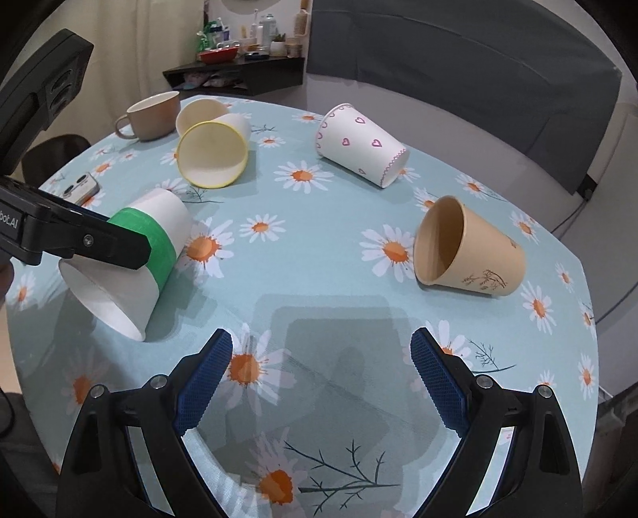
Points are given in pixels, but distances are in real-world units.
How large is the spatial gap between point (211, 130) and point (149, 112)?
21.0 centimetres

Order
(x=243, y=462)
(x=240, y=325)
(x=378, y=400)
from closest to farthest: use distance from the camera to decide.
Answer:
(x=243, y=462)
(x=378, y=400)
(x=240, y=325)

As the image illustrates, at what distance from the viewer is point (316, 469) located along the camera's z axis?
101mm

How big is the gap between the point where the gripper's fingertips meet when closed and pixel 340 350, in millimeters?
29

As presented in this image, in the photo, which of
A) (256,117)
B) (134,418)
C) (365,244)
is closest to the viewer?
(134,418)

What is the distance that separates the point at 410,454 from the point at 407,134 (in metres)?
0.954

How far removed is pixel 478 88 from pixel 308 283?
2.804 feet

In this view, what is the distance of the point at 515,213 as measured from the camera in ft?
0.961

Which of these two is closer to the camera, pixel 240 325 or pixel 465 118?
pixel 240 325

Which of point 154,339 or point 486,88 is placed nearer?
point 154,339

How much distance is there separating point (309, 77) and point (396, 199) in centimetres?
93.9

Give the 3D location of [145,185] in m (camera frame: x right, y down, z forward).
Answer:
(-0.210, -0.097, 0.233)

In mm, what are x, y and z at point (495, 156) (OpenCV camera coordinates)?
(623, -381, 631)

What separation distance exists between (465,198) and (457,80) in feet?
2.052

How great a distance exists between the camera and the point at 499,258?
144 mm

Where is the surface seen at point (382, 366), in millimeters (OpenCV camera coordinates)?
(41, 65, 144)

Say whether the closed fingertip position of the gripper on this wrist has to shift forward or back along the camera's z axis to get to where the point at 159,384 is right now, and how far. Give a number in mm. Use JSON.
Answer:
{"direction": "back", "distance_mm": 63}

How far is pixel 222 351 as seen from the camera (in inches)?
3.98

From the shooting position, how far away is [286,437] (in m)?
0.112

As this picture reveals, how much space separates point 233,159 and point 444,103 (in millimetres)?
787

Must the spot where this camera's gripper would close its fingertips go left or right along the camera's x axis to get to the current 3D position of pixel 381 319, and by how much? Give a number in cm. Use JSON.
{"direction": "right", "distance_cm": 4.3}

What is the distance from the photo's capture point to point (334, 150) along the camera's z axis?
9.87 inches

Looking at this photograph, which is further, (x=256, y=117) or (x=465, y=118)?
(x=465, y=118)

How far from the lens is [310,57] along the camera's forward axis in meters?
0.749

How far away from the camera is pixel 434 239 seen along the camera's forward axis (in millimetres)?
200

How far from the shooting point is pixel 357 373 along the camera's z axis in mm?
140

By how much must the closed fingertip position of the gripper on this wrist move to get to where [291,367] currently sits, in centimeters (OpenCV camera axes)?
(-1.7, 2.5, 0.9)
